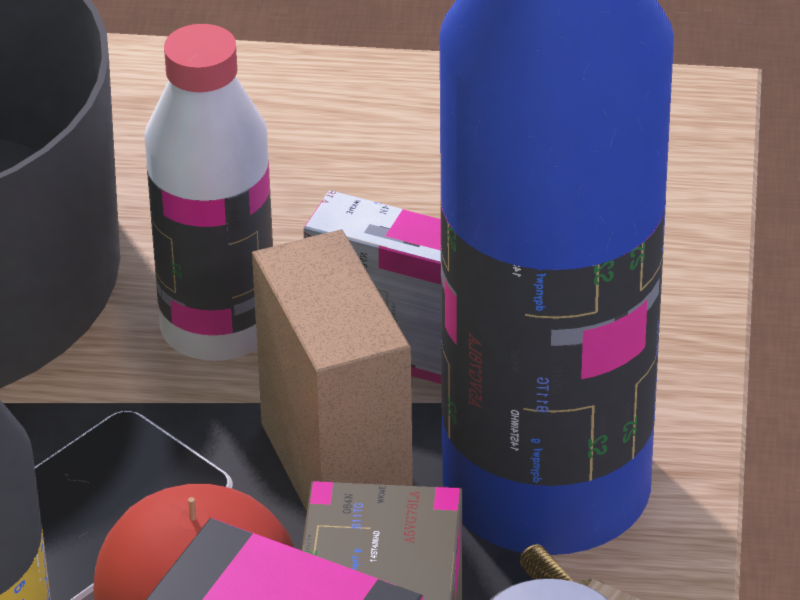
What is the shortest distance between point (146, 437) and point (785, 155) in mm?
1542

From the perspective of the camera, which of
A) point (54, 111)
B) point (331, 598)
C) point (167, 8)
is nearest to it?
point (331, 598)

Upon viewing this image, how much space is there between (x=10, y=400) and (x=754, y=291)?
138.2 centimetres

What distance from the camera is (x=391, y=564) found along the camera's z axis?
1.27m

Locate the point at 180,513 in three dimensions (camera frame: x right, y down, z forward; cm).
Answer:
(-8.5, 8.2, 128.4)

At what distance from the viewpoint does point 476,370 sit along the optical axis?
4.326ft

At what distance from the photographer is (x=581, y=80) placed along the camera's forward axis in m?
1.22

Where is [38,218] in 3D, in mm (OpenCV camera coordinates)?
(-153, -34, 1407)

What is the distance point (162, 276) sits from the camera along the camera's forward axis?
4.743ft

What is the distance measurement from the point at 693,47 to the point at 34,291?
64.54 inches

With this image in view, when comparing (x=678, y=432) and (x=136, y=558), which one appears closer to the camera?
(x=136, y=558)

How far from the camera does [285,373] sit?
4.473 feet

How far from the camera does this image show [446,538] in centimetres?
127.7

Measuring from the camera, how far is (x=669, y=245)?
4.978 ft

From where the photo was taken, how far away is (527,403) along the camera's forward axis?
131.5cm

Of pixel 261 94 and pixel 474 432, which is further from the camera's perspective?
pixel 261 94

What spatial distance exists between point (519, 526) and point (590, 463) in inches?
1.77

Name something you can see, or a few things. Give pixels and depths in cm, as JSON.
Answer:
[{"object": "box", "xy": [331, 367], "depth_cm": 131.2}]
